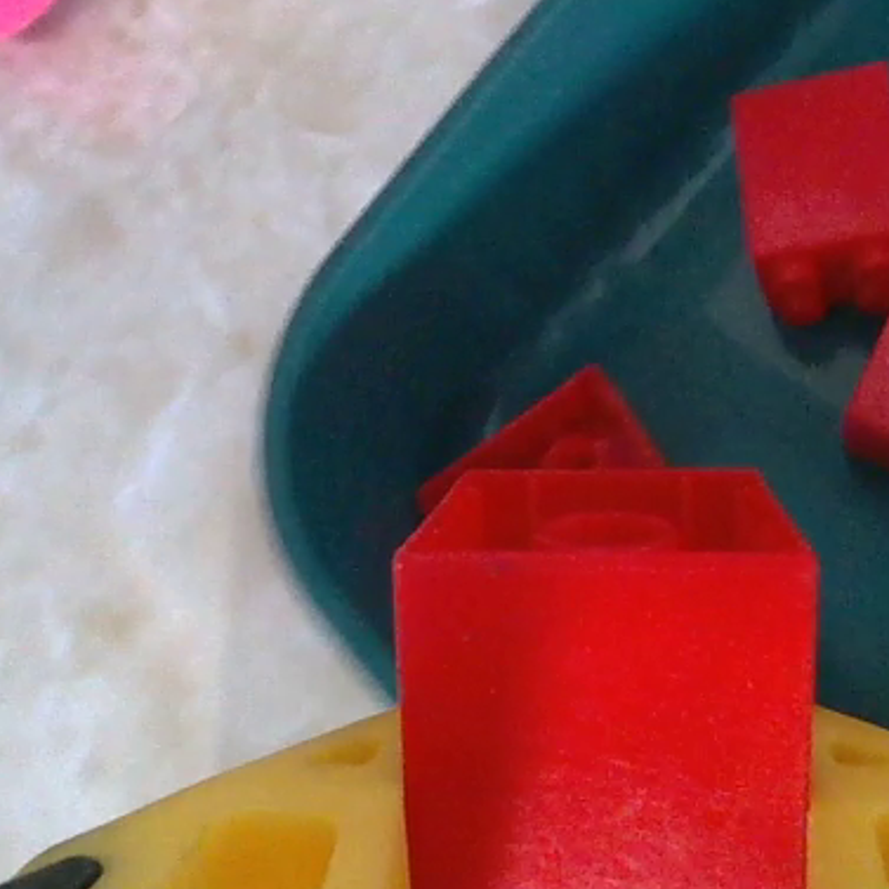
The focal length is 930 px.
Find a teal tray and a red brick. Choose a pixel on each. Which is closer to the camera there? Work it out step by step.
Teal tray: pixel (411, 307), depth ≈ 19.3 cm
Red brick: pixel (604, 685), depth ≈ 6.2 cm
Compare the depths: 6.2 < 19.3
Answer: red brick
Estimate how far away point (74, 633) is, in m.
0.256
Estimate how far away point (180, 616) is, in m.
0.246
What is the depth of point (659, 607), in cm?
6.1
